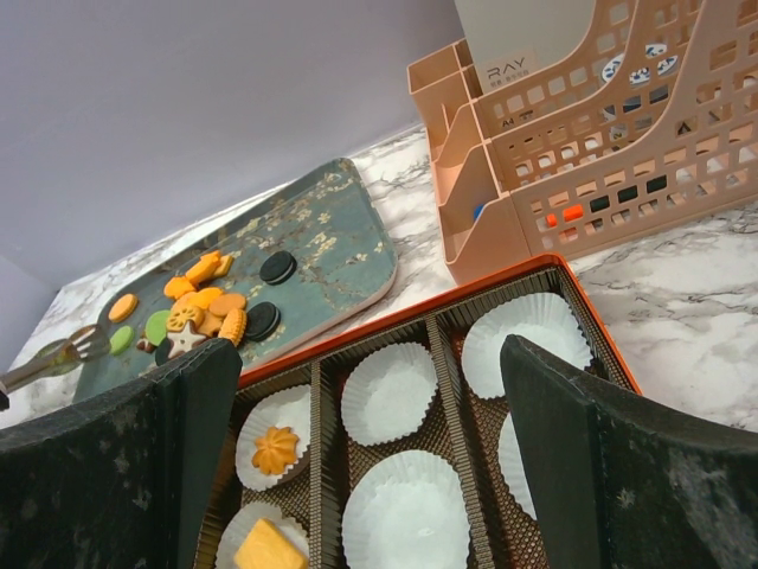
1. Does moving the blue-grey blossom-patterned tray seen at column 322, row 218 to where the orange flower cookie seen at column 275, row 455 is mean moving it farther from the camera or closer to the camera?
closer
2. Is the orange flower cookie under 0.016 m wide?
no
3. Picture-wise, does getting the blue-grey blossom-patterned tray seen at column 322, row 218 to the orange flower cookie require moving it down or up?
down
